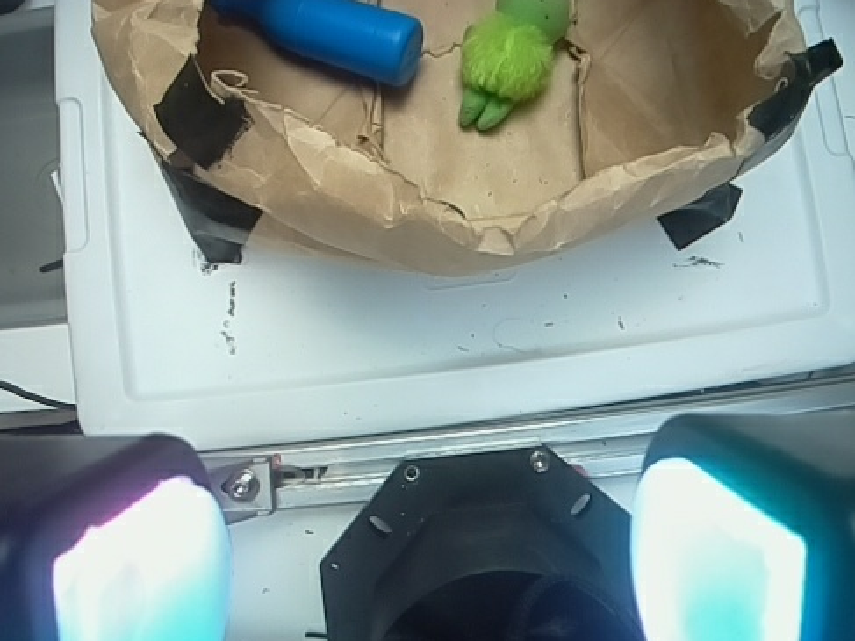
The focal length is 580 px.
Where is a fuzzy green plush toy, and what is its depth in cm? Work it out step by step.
Position in the image: (508, 48)
Opposite edges: (465, 38), (550, 67)
Size in the image = sqrt((550 - 465)^2 + (67 - 38)^2) = 90 px
True size: about 4.3 cm
Distance from the camera = focal length * true size / size in the image = 580 * 4.3 / 90 = 27.7 cm
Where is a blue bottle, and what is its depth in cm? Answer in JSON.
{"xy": [367, 39], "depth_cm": 26.6}
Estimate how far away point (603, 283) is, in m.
0.29
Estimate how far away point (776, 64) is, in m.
0.18
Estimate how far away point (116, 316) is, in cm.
29.1
